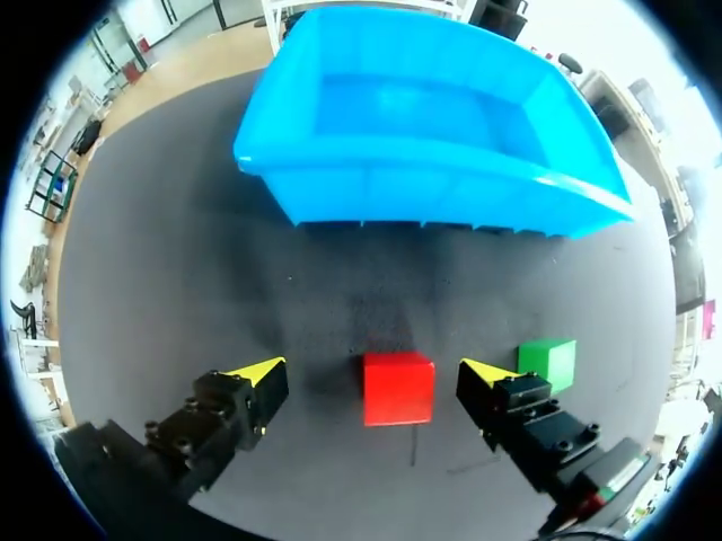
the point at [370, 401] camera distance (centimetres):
8.9
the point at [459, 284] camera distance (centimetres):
12.9
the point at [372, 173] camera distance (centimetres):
7.7
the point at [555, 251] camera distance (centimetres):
14.1
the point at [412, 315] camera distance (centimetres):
12.4
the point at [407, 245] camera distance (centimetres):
13.1
